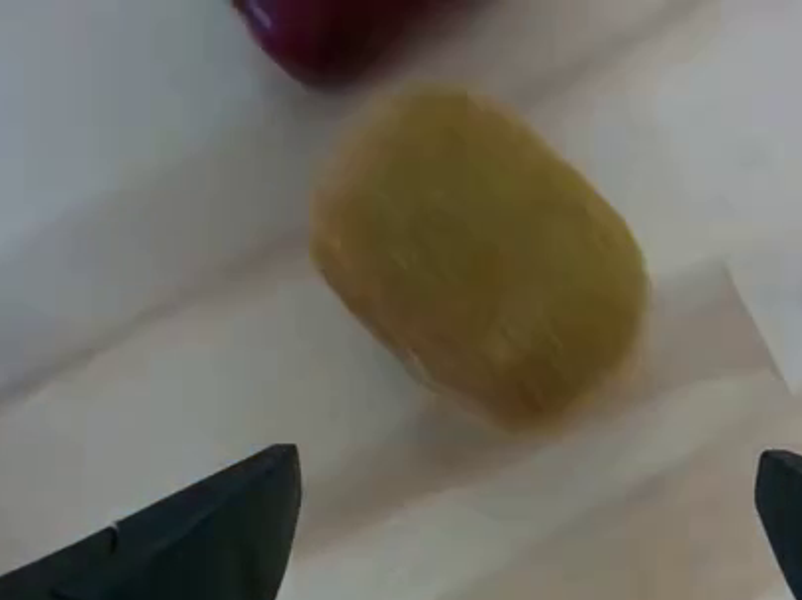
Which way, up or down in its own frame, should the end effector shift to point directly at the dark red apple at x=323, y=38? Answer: Move the gripper up.
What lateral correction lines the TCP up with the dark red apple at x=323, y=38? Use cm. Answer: Approximately 3.8 centimetres to the left.
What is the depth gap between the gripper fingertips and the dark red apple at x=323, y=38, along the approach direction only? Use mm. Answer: About 36 millimetres.
